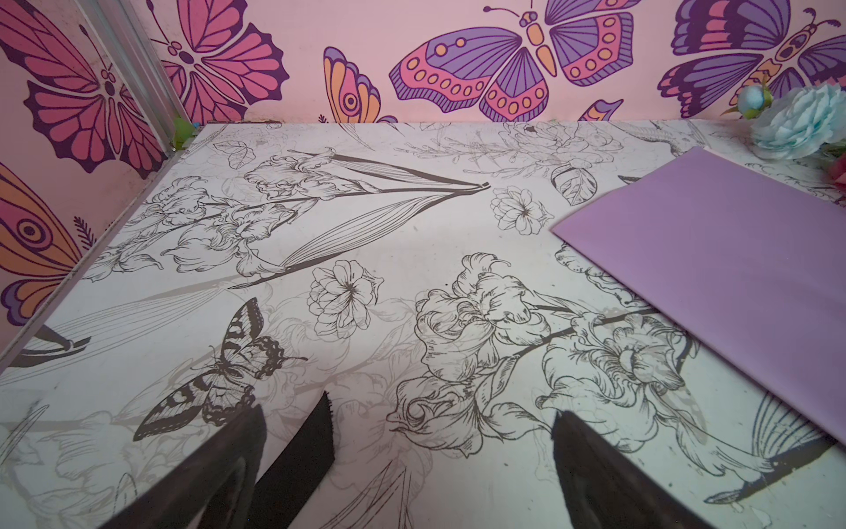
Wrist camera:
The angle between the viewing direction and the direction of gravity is 41 degrees.
